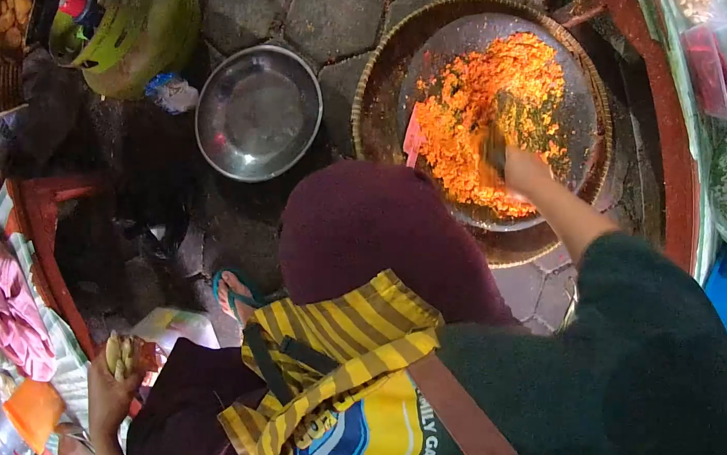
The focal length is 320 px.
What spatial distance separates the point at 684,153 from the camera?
29.6 centimetres

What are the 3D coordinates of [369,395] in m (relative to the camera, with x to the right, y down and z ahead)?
(0.000, 0.121, 0.207)

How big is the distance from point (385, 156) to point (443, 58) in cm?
20.7

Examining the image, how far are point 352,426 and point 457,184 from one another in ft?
1.42

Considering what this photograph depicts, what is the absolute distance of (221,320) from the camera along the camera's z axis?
67.0 centimetres

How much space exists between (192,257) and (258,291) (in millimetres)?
182

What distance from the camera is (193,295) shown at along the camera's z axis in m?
0.67

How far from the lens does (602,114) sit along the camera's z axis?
0.55m

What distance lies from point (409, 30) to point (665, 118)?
1.635 ft

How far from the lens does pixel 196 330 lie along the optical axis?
22.41 inches

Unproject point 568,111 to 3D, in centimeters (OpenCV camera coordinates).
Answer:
(40.4, -23.6, 50.8)

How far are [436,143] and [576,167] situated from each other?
299 mm

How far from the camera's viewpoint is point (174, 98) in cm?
50.5

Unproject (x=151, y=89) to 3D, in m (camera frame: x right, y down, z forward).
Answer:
(-0.403, -0.240, 0.447)

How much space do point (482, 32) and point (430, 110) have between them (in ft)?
0.59

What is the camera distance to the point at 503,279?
66.1 cm

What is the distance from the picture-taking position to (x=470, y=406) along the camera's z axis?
0.17 meters

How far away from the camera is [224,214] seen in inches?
24.13
